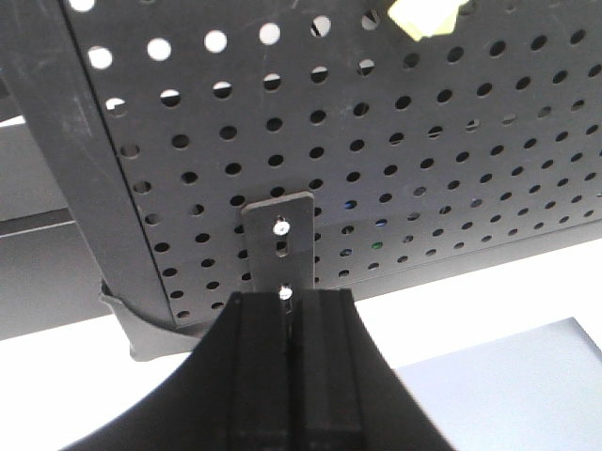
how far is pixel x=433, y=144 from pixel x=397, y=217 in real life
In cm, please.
4.0cm
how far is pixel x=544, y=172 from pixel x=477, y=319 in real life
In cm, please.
9.1cm
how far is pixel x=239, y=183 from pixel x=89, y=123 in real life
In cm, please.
5.5cm
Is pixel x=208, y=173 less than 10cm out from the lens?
no
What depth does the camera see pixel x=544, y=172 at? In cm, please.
21.6cm
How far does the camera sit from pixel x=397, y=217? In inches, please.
8.3in
